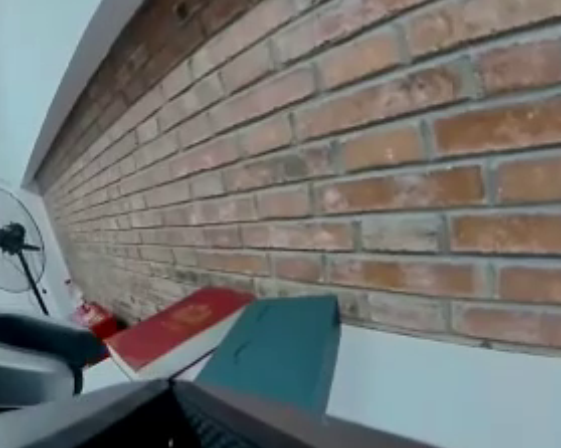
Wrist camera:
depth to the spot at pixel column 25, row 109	39 inches.
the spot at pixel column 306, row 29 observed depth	16 inches.
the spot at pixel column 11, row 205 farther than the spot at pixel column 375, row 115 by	45 inches.
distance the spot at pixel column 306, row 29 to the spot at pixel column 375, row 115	6 inches.
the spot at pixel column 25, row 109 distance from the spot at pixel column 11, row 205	39 inches.
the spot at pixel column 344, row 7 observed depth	14 inches.
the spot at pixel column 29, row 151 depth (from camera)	47 inches.
